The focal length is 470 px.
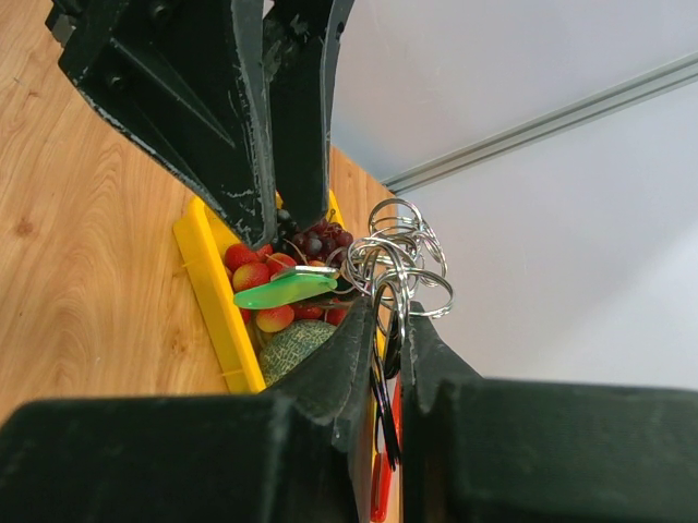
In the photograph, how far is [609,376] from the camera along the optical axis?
2.081 feet

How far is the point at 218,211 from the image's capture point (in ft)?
0.565

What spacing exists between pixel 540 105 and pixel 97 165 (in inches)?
27.20

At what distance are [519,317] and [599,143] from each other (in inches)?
12.96

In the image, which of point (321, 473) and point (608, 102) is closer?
point (321, 473)

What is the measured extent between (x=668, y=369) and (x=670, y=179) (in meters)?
0.290

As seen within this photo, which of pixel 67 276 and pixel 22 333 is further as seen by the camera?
pixel 67 276

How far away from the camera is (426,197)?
0.953 metres

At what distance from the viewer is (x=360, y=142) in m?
0.890

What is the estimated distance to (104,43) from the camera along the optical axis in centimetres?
14.9

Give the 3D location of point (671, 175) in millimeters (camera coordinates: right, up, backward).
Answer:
(492, 131, -672)

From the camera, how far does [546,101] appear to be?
0.791 meters

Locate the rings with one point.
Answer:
(399, 253)

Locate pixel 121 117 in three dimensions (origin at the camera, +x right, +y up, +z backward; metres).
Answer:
(-0.076, 0.049, -0.163)

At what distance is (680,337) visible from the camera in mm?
596

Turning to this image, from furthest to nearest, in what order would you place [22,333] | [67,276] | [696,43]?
1. [696,43]
2. [67,276]
3. [22,333]

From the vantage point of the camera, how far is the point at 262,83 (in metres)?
0.152

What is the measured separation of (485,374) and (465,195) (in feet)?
1.132

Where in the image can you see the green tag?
[283, 289]
